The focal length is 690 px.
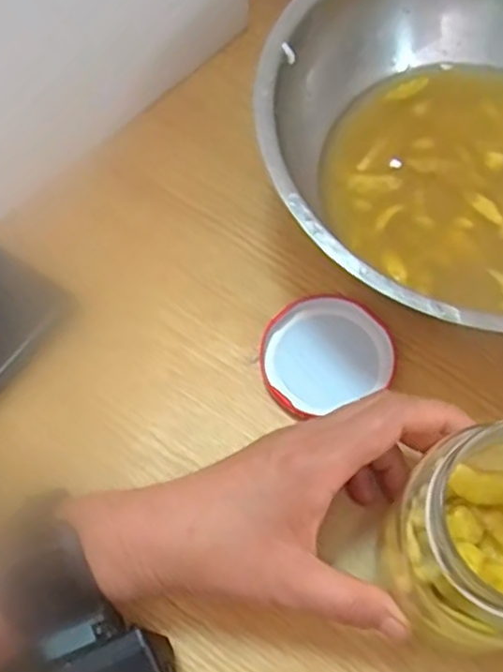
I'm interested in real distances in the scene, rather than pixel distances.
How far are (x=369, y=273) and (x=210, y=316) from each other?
10.7cm

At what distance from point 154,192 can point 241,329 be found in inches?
3.94

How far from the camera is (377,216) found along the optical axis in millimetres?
399

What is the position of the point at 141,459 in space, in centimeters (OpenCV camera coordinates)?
(-5.6, 6.4, 35.7)

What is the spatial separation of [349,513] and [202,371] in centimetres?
11.1

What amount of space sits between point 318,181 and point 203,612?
0.789 ft

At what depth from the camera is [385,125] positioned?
0.426 meters

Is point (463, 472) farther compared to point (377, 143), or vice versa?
point (377, 143)

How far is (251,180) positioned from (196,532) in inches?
9.09

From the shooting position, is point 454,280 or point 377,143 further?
point 377,143

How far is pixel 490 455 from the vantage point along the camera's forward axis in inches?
11.40

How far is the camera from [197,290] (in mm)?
399

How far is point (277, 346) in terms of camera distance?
380 millimetres

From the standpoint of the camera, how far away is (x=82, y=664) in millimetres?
274

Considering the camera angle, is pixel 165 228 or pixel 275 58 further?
pixel 165 228

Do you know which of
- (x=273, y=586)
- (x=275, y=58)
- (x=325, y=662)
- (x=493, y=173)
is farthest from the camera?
(x=493, y=173)

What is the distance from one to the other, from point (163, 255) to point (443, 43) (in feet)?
0.707

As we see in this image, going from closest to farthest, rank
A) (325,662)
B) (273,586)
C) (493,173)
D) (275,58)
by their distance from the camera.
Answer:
(273,586)
(325,662)
(275,58)
(493,173)

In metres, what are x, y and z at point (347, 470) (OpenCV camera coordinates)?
(0.040, 0.056, 0.282)

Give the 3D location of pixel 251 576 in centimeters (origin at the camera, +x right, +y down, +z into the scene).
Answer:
(0.0, 9.8, 27.2)

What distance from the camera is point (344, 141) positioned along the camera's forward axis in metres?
0.419

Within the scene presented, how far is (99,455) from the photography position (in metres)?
0.360

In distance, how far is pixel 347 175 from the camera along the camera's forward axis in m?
0.408
